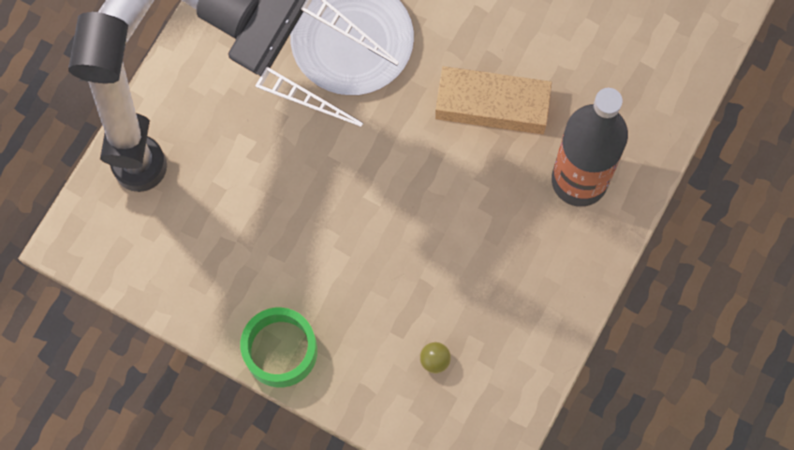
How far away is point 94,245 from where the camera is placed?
1.973m

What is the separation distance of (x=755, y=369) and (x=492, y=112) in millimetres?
924

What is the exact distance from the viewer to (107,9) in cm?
159.5

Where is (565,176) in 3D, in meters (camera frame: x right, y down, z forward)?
(0.212, -0.061, 1.898)

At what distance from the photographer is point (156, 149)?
6.465 feet

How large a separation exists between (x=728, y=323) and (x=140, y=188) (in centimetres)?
117.1

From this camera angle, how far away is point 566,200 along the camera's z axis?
6.471 ft

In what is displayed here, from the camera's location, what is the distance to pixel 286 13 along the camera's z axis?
5.339 feet

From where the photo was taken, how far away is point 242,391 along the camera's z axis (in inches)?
103.90

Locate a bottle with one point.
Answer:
[590, 150]

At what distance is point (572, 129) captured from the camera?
179.6cm

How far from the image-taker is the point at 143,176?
1961mm

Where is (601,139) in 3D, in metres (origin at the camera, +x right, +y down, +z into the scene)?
(0.240, -0.100, 1.768)

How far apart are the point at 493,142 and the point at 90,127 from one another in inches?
40.71

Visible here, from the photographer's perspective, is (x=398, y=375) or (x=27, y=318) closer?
(x=398, y=375)

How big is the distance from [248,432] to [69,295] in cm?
40.7

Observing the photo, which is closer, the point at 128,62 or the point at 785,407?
the point at 785,407

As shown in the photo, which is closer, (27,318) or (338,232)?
(338,232)

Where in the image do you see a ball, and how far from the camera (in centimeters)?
(434,357), 188.9 centimeters
